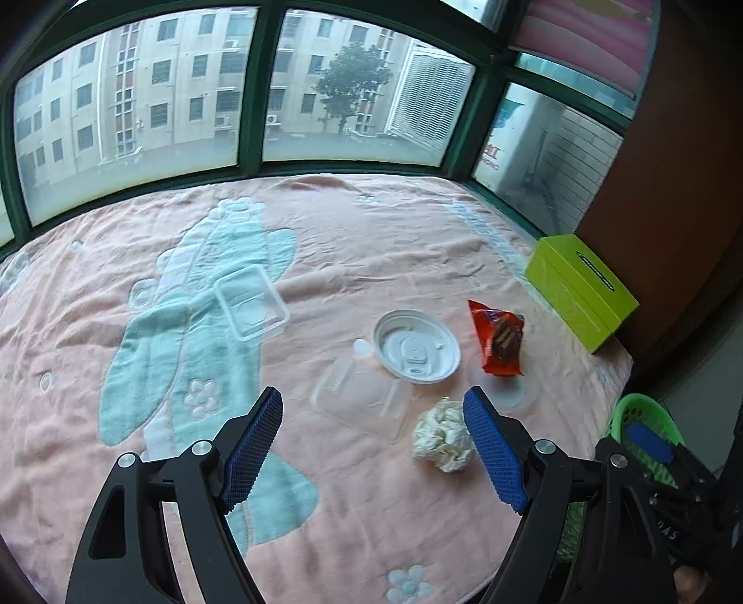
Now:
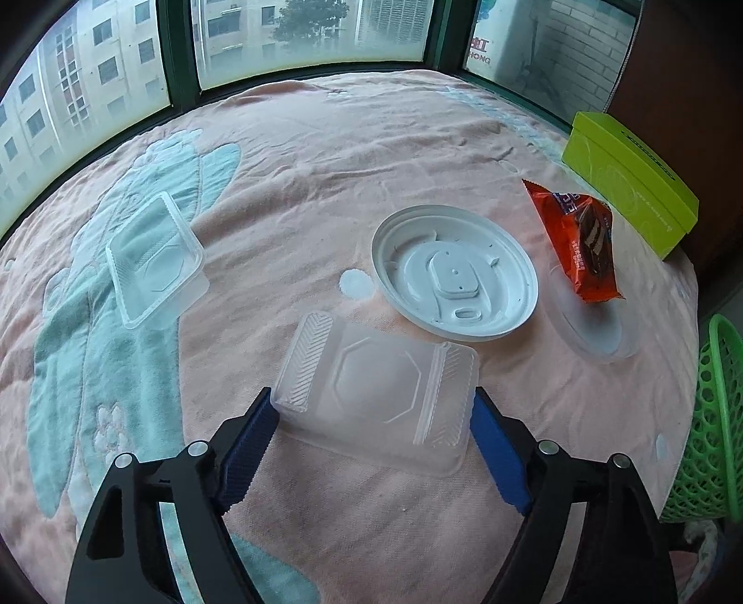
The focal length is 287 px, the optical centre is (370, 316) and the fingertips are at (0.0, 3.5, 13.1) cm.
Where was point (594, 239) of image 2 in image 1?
[503, 339]
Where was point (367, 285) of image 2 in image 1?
[368, 348]
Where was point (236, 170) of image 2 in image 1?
[294, 255]
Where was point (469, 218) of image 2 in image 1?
[431, 320]
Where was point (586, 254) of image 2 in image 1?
[494, 347]
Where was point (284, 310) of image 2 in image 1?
[323, 352]
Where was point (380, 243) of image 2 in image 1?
[378, 328]
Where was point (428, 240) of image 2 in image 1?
[404, 329]
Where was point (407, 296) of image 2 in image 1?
[387, 357]
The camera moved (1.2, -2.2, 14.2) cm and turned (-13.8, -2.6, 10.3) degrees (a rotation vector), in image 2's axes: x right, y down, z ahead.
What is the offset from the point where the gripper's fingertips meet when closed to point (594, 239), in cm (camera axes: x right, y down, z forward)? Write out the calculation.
Match in image 1: (503, 339)
Lens distortion: too large to triangulate
Depth ≈ 13.8 cm
Right of the camera ≈ 14.4 cm
Down from the camera ≈ -4.9 cm
Offset = (right, down, depth) - fingertips = (14.4, -4.9, 13.8) - (0.0, 3.5, 13.1) = (14.4, -8.4, 0.7) cm
Between the fingers? no
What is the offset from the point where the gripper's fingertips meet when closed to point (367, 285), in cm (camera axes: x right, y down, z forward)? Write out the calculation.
Match in image 1: (368, 348)
Lens distortion: too large to triangulate
Depth ≈ 15.6 cm
Right of the camera = (x - centre x) · depth / focal length = (367 - 370) · 15.6 / 287 = -0.2 cm
Down from the camera = (y - centre y) · depth / focal length = (285 - 316) · 15.6 / 287 = -1.7 cm
Offset = (right, down, depth) - fingertips = (-0.2, -1.7, 15.6) - (0.0, 3.5, 13.1) = (-0.2, -5.2, 2.5) cm
Between the fingers? no
